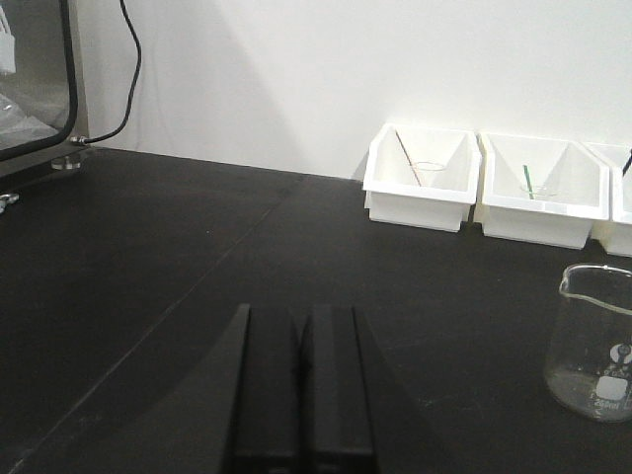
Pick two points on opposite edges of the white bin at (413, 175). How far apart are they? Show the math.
Real size ≈ 15.1 cm
Endpoints: (366, 169), (477, 183)
Size in the image = √((477 - 366)² + (183 - 169)²) = 112 px
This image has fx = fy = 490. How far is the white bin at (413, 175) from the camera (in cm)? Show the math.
Depth = focal length × real size / size in the image = 490 × 15.1 / 112 = 66.1 cm
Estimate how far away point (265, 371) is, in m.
0.091
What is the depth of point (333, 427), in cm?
7.5
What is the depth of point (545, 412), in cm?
36.9
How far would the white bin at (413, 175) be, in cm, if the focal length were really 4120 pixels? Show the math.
Depth = focal length × real size / size in the image = 4120 × 15.1 / 112 = 555.5 cm
